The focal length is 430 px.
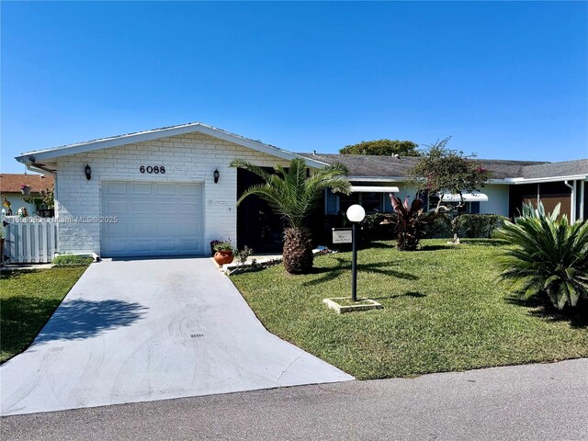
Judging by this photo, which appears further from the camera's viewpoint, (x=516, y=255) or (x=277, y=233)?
(x=277, y=233)

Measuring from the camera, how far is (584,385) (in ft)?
14.8

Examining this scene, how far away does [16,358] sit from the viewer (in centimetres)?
528

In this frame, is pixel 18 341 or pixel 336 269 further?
pixel 336 269

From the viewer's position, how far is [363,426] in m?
3.63

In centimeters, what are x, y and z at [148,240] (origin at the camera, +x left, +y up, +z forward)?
(438, -59, 1291)

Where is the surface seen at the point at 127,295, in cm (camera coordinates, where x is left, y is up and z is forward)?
(332, -149, 853)

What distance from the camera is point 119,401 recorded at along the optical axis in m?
4.16

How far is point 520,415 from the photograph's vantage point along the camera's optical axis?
3.82 metres

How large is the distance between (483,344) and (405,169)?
1447cm

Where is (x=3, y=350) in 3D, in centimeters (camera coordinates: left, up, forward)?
(372, -166, 549)

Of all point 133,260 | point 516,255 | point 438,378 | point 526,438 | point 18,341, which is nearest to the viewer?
point 526,438

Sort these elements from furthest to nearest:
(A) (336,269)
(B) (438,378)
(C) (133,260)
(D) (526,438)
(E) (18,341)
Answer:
1. (C) (133,260)
2. (A) (336,269)
3. (E) (18,341)
4. (B) (438,378)
5. (D) (526,438)

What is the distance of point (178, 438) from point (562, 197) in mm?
19855

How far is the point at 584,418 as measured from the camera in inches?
148

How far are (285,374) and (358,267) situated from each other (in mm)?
5654

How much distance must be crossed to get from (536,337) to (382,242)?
8.70 m

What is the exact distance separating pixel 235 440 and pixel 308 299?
15.3 ft

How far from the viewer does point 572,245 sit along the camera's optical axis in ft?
22.1

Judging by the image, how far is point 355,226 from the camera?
25.2 ft

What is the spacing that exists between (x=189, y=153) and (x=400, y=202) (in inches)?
252

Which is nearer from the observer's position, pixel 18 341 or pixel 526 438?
pixel 526 438

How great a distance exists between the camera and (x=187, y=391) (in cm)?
439
